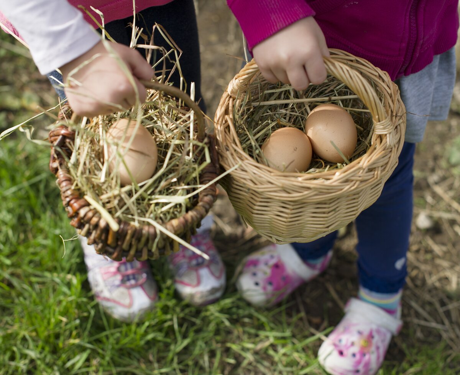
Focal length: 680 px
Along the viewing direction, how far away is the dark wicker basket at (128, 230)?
approx. 23.3 inches
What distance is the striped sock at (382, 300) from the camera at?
approx. 36.4 inches
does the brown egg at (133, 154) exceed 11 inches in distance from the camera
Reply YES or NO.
YES
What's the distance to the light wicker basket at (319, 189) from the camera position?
approx. 23.8 inches
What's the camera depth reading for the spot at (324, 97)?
approx. 29.0 inches
